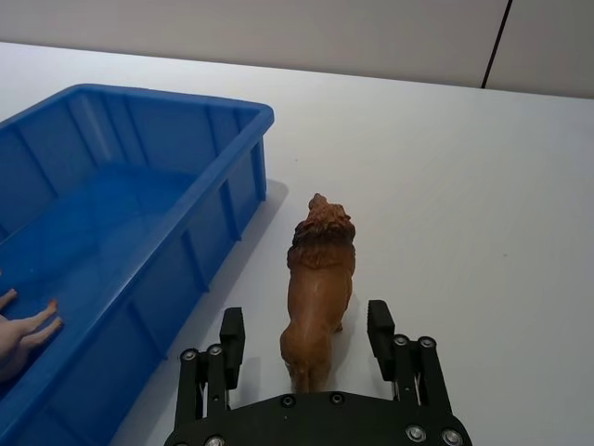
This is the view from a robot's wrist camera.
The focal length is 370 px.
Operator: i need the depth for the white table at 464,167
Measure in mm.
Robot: 326 millimeters or so.
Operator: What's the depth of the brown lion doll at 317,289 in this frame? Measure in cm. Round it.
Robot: Depth: 16 centimeters.
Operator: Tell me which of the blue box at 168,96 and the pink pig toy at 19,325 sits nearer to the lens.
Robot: That's the pink pig toy.
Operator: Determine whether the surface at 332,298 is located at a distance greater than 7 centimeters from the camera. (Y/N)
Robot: Y
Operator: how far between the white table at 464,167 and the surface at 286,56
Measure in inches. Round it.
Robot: Roughly 12 inches in a straight line.
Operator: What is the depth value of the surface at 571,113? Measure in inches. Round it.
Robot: Estimated at 15 inches.
